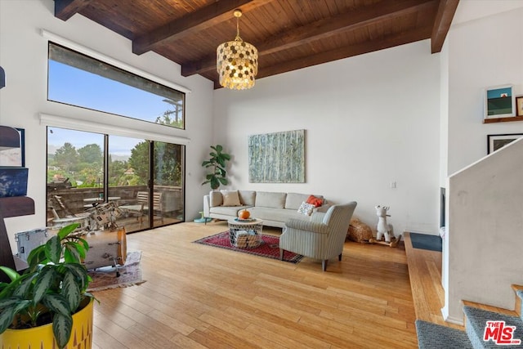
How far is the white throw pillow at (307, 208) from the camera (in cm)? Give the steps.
Edges: (300, 205), (313, 212)
Physical size ≈ 29.9 cm
Size in pixels = √((313 - 300)² + (212 - 205)²) = 15 px
Focal length ≈ 230 px
Depth = focal length × physical size / size in pixels = 230 × 29.9 / 15 = 458.5 cm
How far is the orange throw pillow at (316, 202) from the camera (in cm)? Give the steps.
Edges: (306, 200), (324, 203)
Physical size ≈ 36.9 cm
Size in pixels = √((324 - 306)² + (203 - 200)²) = 18 px
Depth = focal length × physical size / size in pixels = 230 × 36.9 / 18 = 471.5 cm
